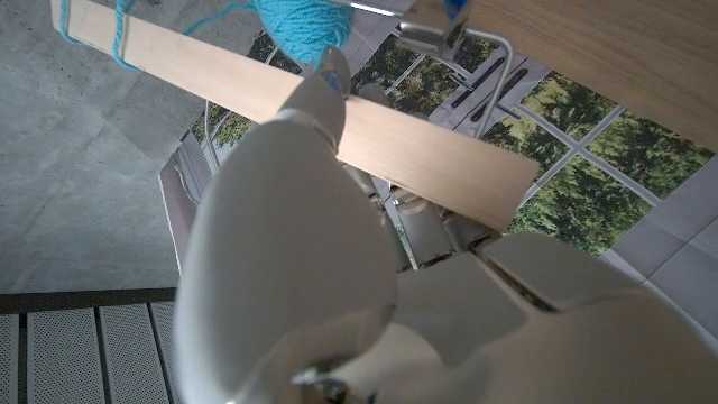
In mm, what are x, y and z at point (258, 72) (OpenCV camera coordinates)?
(-57, -75, 150)

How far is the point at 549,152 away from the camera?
0.41 meters

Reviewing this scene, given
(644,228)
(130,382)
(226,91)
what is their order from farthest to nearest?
(130,382), (644,228), (226,91)

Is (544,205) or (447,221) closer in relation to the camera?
(447,221)

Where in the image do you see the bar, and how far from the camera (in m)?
(387,139), 0.126 m

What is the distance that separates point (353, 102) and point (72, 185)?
1159mm

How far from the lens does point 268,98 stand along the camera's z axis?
149 millimetres

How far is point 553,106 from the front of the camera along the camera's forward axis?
418mm

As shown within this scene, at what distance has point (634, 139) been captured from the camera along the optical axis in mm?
369

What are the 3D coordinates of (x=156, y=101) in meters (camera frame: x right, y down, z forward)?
(-0.640, -0.319, 0.812)

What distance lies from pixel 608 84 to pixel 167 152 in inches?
47.45

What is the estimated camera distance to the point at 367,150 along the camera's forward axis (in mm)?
130

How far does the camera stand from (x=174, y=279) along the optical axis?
1.39 metres

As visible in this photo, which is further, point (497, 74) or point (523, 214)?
point (497, 74)

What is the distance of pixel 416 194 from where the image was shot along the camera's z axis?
12.7 centimetres

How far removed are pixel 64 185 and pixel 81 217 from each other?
139 millimetres

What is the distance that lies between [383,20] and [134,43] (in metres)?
0.58

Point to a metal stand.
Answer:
[431,34]

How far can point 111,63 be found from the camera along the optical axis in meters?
0.69
